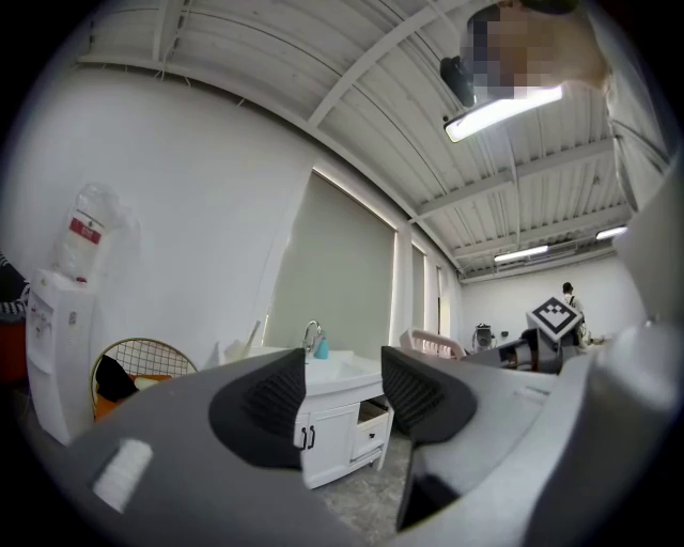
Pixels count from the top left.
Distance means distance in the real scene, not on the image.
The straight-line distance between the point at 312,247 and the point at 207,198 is 0.9 metres.
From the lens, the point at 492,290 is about 3.5 metres away.
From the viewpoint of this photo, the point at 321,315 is 1.3 metres away.
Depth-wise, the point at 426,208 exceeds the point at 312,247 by 0.7 metres.
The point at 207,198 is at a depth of 0.8 metres.
